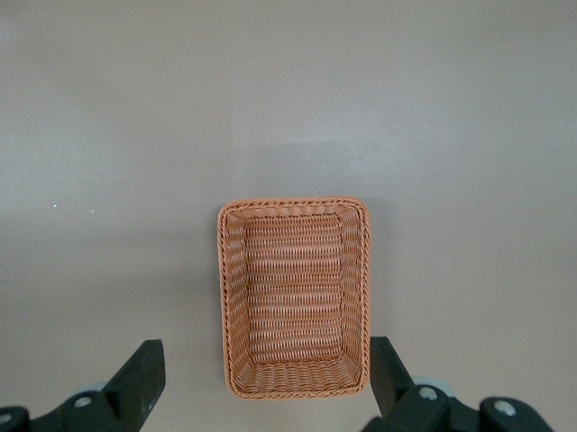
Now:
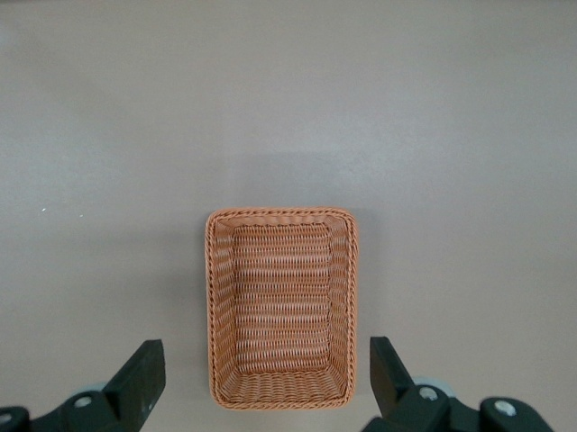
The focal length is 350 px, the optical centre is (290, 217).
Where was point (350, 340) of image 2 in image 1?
[363, 329]
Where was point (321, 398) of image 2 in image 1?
[335, 386]
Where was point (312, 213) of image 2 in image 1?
[324, 203]
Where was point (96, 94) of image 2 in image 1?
[104, 89]
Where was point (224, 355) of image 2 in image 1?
[238, 346]
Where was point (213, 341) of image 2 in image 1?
[227, 332]
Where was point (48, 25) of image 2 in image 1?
[54, 20]
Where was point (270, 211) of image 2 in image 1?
[281, 202]
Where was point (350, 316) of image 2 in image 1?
[363, 305]
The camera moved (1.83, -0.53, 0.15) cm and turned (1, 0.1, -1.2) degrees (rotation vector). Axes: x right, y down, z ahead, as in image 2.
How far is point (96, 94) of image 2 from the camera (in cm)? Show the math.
In image 1: (104, 89)
Lens distortion: small
Without the rotation = (104, 89) rotated by (-1, -0.1, 1.2) degrees = (107, 92)
Parallax in x = 107 − 96 = 11 px
Pixels from centre = 107 − 290 = -183 px
Depth = (focal length × move right − pixels from centre × move ahead) ÷ parallax = (350 × 1.83 − (-183) × 0.15) ÷ 11 = (640.5 − (-27.45)) ÷ 11 = 667.95 ÷ 11 = 60.7 cm
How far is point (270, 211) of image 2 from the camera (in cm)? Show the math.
In image 1: (281, 202)
Lens distortion: small
Without the rotation = (281, 202) rotated by (-1, -0.1, 1.2) degrees = (281, 208)
Parallax in x = 281 − 270 = 11 px
Pixels from centre = 281 − 290 = -9 px
Depth = (focal length × move right − pixels from centre × move ahead) ÷ parallax = (350 × 1.83 − (-9) × 0.15) ÷ 11 = (640.5 − (-1.35)) ÷ 11 = 641.85 ÷ 11 = 58.4 cm
